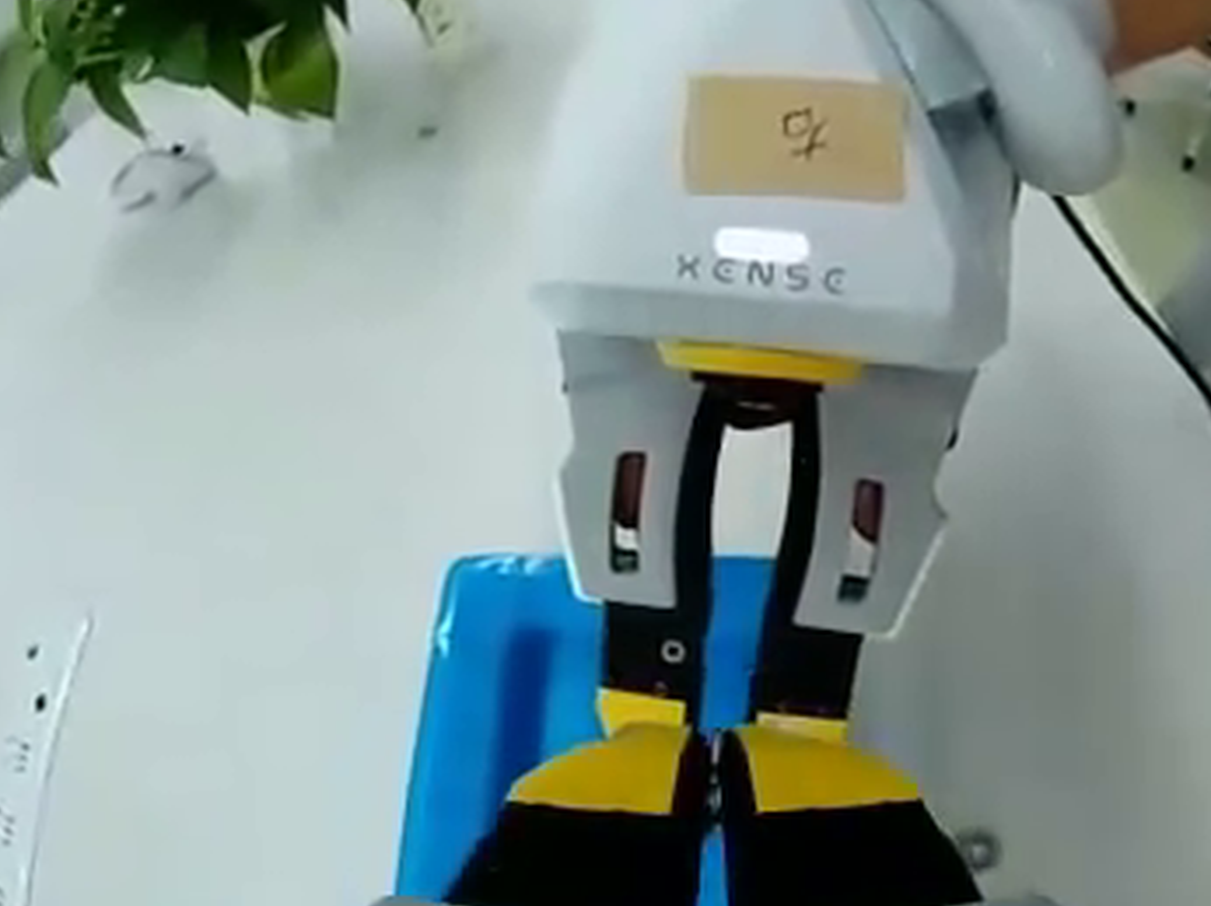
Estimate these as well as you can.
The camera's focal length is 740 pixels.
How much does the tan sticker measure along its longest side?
2.6 cm
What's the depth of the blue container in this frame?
25.7 cm
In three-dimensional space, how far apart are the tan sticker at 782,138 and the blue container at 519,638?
22.6 cm
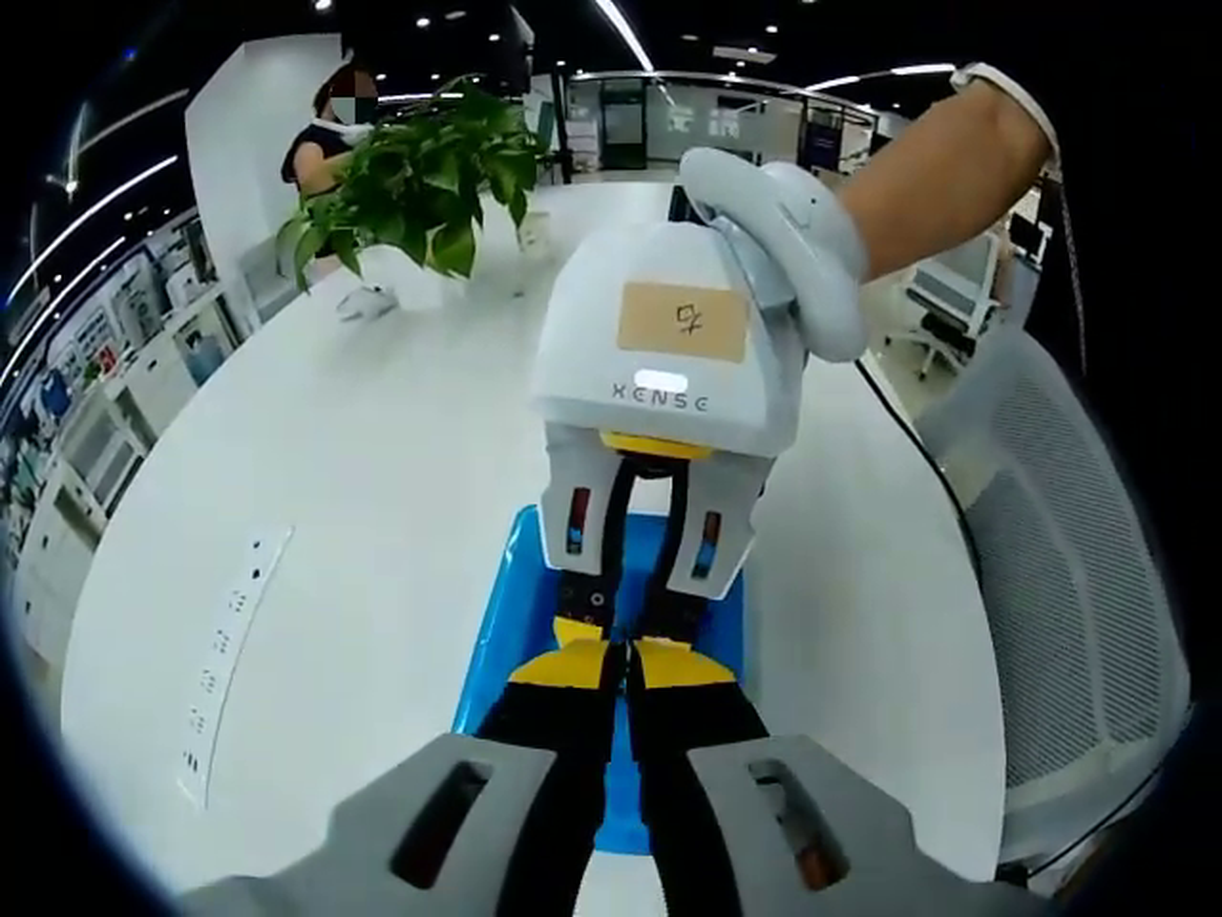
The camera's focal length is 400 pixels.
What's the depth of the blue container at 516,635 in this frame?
19.8 cm
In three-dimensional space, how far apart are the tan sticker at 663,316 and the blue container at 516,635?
18.5 cm
